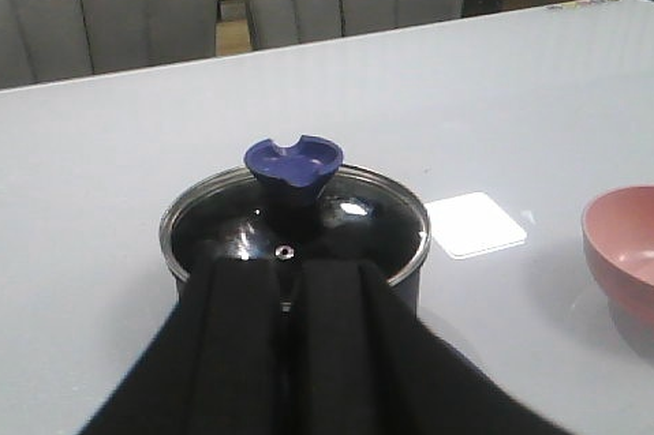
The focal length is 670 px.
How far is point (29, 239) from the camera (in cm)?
58.0
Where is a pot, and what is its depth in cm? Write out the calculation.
Position in the image: (295, 206)
Edge pixels: (161, 222), (428, 222)
Size in the image = 428 - 161 = 267 px
Actual size ≈ 16.9 cm
Depth = focal length × actual size / size in the image = 670 × 16.9 / 267 = 42.4 cm
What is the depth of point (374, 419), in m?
0.084
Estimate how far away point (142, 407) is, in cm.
7.9
